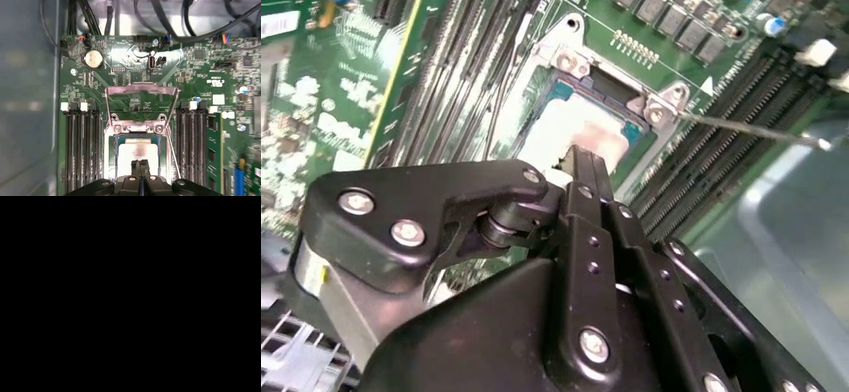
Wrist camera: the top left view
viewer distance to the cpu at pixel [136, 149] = 17.6 centimetres
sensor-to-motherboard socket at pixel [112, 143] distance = 18.3 centimetres
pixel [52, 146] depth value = 17.5 centimetres
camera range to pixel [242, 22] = 20.2 centimetres
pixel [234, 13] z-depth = 18.0 centimetres
